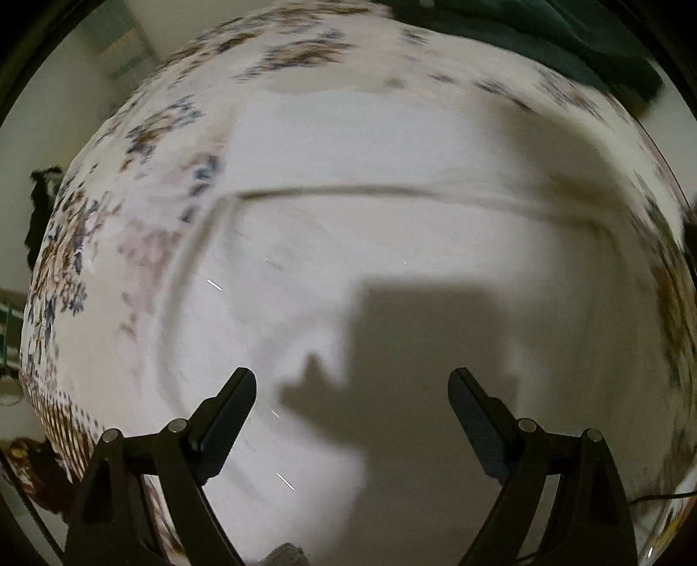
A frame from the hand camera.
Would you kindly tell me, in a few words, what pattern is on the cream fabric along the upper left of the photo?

Blue and brown floral print

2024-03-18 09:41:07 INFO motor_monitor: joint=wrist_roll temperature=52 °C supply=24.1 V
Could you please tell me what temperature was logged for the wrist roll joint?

The logged temperature for the wrist roll joint was 52 °C.

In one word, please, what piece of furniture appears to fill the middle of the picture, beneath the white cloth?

Bed

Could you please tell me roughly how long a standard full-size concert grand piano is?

A full-size concert grand piano is about 2.7 metres long, or roughly 9 feet.

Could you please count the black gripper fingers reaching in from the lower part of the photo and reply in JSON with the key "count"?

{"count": 2}

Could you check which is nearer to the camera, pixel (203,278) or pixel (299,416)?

pixel (299,416)

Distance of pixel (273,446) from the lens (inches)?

7.0 inches

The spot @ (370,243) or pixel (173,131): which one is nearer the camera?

the spot @ (370,243)

